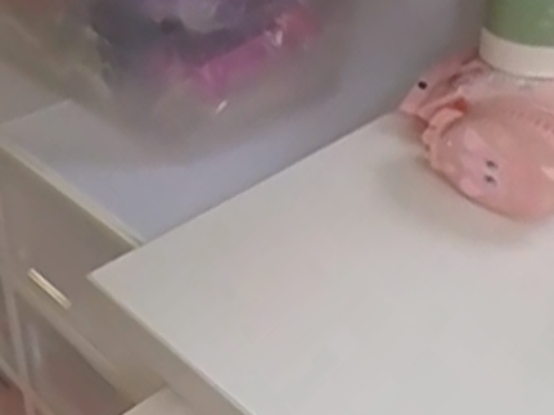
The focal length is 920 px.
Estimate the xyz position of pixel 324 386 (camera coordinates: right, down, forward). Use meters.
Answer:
(0.022, 0.084, 0.433)

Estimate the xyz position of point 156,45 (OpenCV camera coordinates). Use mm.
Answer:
(-77, -103, 583)

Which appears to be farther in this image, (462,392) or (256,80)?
(256,80)

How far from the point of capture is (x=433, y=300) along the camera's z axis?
0.462 metres

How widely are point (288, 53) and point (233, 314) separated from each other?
0.236 meters

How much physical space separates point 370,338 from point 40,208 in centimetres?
27.2

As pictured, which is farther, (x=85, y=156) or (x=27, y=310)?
(x=27, y=310)

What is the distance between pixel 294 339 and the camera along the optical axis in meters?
0.445

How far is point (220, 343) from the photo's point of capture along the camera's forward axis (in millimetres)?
438

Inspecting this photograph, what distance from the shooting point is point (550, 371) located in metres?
0.441

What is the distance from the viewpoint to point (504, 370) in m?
0.442

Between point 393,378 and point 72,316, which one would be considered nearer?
point 393,378

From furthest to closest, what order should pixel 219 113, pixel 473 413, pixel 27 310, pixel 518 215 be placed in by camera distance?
pixel 27 310
pixel 219 113
pixel 518 215
pixel 473 413

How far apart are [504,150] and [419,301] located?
8.5 centimetres

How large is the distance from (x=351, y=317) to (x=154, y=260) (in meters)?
0.101

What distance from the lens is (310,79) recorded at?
649mm

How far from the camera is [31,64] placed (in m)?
0.645

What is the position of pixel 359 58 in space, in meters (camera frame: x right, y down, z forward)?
(0.058, -0.106, 0.665)

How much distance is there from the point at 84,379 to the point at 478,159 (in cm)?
34.8

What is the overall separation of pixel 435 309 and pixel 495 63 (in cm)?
15.9

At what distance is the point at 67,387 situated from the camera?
26.93 inches

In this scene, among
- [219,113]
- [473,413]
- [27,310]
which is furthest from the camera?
[27,310]

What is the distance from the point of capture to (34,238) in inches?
24.93
